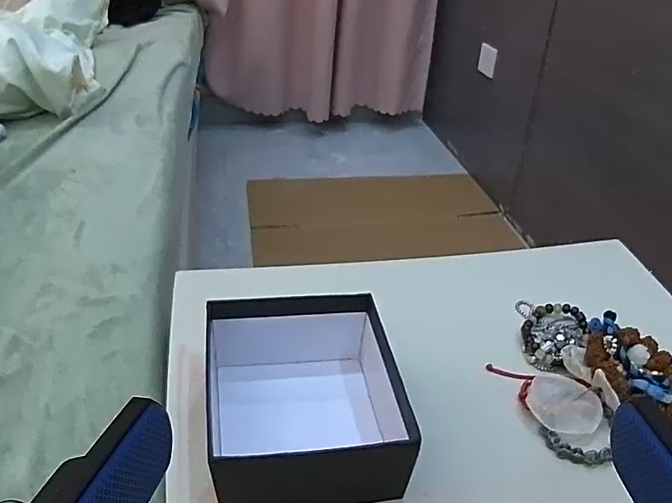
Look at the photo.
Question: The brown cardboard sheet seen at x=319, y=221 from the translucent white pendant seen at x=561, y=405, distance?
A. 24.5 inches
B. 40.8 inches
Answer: B

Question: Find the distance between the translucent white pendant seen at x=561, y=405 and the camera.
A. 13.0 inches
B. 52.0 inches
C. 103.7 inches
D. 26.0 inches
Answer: A

